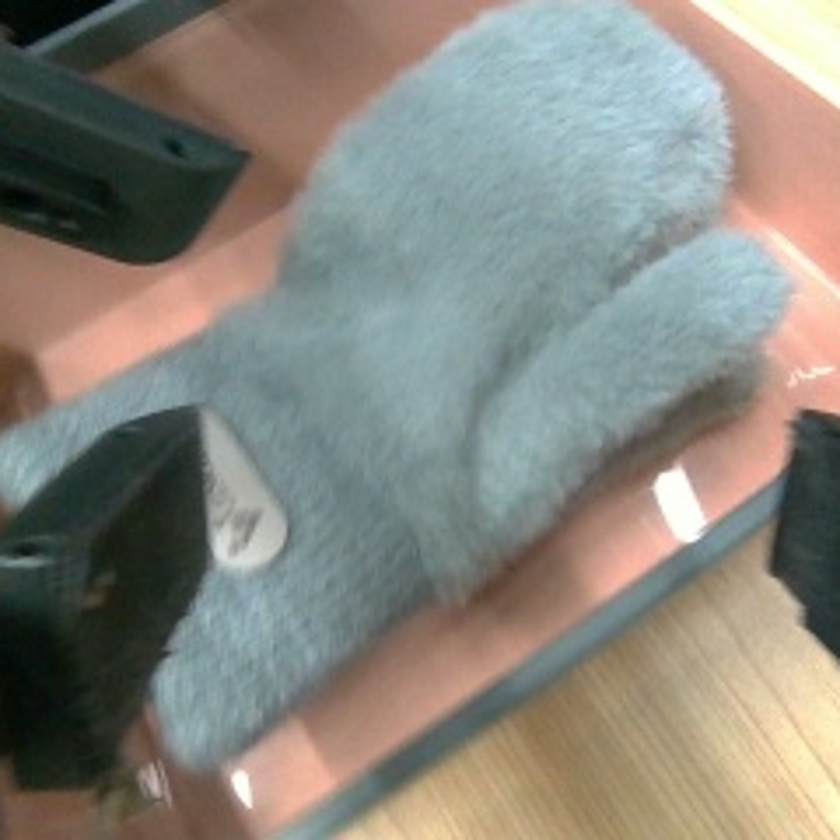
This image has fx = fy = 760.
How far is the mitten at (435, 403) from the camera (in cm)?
18.3
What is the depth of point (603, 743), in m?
0.189
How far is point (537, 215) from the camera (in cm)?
18.1
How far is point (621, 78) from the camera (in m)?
0.193
